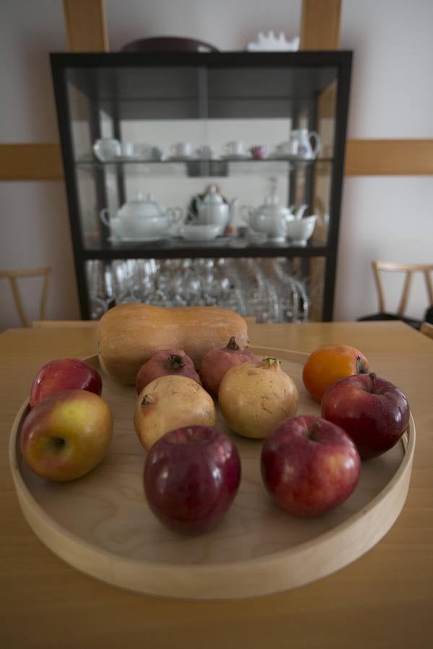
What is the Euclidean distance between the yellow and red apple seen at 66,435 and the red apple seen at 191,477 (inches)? about 5 inches
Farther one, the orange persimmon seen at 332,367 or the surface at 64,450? the orange persimmon seen at 332,367
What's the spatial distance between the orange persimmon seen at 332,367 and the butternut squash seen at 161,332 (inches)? about 9 inches
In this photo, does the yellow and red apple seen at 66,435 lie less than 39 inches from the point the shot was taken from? yes
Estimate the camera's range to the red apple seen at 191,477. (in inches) about 14 inches
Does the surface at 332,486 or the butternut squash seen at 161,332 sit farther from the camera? the butternut squash seen at 161,332
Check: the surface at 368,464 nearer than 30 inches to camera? yes
